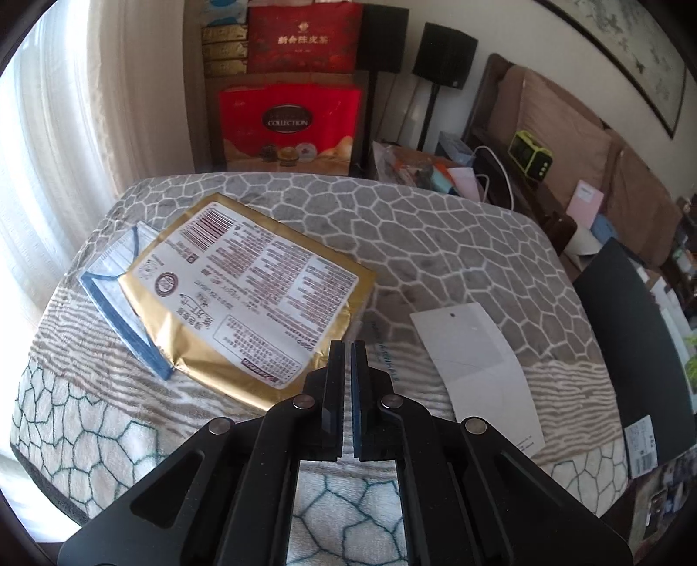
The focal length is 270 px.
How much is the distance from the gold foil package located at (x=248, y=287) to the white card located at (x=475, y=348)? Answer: 160 mm
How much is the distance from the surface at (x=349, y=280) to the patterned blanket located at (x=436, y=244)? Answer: 144 mm
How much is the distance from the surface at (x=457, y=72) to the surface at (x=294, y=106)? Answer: 591 mm
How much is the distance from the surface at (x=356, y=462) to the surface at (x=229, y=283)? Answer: 123 mm
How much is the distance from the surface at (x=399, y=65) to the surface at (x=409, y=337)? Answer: 783 mm
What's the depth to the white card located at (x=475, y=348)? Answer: 178 mm
